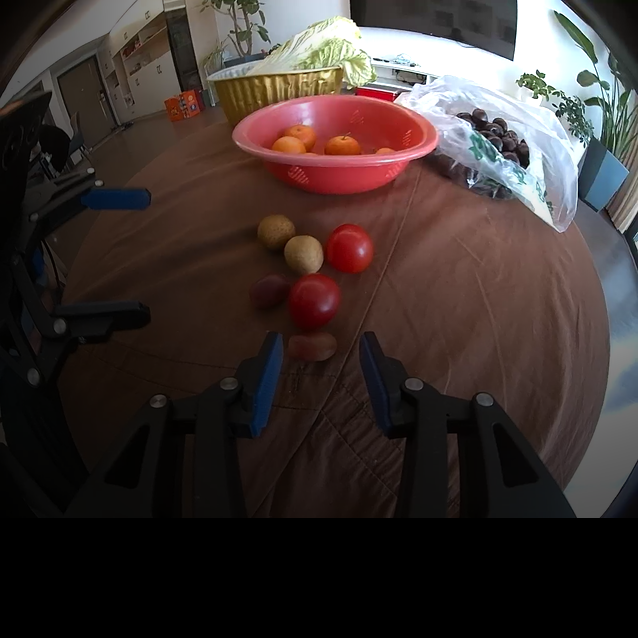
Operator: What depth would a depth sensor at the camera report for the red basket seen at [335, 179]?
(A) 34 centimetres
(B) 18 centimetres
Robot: (B) 18 centimetres
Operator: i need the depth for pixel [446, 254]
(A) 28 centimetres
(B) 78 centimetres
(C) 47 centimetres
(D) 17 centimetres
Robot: (D) 17 centimetres
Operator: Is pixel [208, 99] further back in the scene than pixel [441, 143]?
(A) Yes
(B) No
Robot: (A) Yes
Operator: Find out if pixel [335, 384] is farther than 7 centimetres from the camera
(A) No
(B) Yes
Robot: (B) Yes
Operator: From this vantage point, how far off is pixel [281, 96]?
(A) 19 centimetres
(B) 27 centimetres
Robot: (B) 27 centimetres
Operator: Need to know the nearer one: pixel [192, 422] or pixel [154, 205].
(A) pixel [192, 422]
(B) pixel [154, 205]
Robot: (A) pixel [192, 422]
